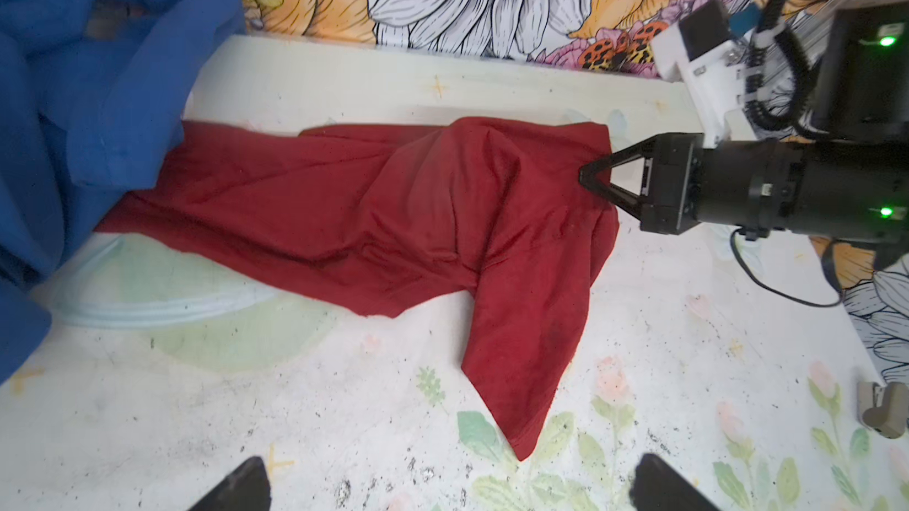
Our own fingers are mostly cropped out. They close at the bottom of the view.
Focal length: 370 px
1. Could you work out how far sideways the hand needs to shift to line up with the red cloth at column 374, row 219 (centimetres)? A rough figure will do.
left by 7
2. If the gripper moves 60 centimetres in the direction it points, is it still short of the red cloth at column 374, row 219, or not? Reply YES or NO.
NO
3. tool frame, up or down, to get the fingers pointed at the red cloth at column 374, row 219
down
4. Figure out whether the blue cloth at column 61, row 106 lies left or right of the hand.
left
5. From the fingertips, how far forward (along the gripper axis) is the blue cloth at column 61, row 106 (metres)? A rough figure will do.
0.24
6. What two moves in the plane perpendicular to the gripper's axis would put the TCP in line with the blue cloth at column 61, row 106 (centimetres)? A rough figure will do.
left by 29, up by 7
